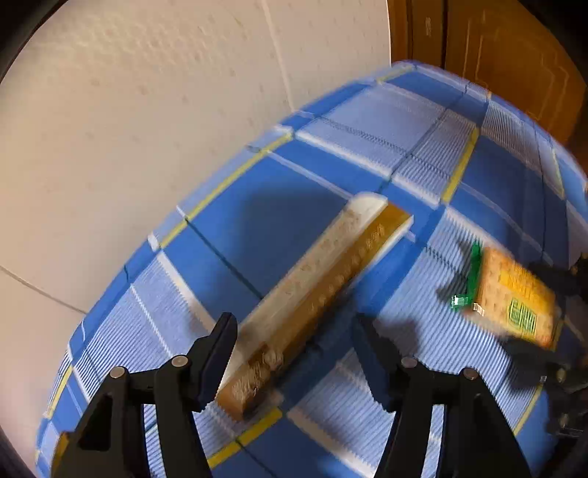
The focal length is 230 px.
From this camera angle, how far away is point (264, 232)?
0.160 m

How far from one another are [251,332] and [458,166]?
0.723 ft

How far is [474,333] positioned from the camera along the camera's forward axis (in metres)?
0.099

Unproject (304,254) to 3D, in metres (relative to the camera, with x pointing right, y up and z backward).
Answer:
(0.008, 0.000, -0.146)

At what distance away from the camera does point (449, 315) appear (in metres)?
0.109

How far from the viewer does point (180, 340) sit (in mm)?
135

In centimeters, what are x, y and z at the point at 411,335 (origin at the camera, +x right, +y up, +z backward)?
(6.9, -4.6, -11.0)

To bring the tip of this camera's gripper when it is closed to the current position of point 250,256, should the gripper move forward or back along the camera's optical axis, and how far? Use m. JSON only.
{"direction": "forward", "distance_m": 0.023}

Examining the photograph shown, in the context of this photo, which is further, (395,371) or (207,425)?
(207,425)

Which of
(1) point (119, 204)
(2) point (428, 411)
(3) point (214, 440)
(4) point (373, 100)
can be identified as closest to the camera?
(2) point (428, 411)

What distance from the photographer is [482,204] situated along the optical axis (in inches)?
5.28

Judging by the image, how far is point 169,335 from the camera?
0.451 ft

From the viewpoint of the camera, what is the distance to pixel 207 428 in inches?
4.09

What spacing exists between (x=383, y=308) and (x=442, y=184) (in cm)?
11.8

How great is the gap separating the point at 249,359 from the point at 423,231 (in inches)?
5.43

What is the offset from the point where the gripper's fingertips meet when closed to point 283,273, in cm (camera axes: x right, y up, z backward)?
(-0.4, 2.3, -1.2)

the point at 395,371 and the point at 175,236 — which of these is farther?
the point at 175,236

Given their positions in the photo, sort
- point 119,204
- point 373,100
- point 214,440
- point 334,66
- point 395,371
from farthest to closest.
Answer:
point 334,66, point 373,100, point 119,204, point 214,440, point 395,371

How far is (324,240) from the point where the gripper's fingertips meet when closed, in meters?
0.049

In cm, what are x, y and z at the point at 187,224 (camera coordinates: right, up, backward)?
(-9.0, 2.5, -17.9)

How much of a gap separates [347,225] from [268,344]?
0.283 feet

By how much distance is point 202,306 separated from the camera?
14.4 centimetres

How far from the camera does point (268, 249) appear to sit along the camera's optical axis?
15.3 centimetres

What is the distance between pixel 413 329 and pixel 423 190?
0.107 m

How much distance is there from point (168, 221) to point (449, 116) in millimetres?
345

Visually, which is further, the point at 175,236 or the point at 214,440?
the point at 175,236

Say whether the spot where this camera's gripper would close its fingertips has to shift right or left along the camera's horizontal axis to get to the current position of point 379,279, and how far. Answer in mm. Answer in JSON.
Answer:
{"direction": "right", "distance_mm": 54}
